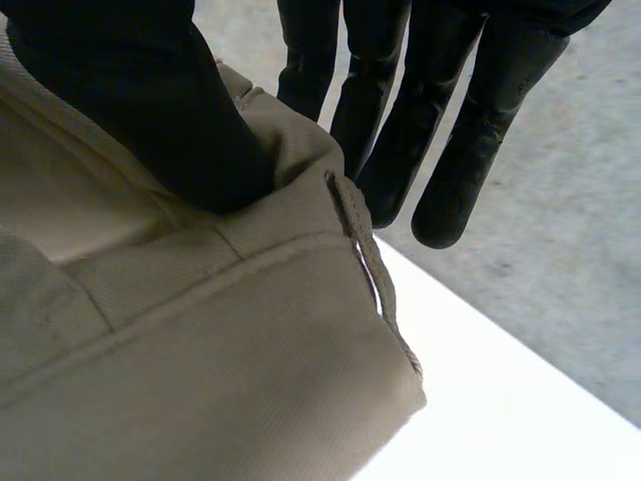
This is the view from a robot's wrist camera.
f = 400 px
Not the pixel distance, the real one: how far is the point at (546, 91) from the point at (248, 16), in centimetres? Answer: ~52.3 centimetres
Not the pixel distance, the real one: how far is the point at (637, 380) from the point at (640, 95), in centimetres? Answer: ~35.8 centimetres
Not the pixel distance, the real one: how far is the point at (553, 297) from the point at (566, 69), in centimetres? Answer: ~30.1 centimetres
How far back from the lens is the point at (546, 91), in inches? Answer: ~20.4 inches
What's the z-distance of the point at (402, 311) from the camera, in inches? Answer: ~19.7 inches
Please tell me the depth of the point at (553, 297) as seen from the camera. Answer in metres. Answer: ~0.540 metres
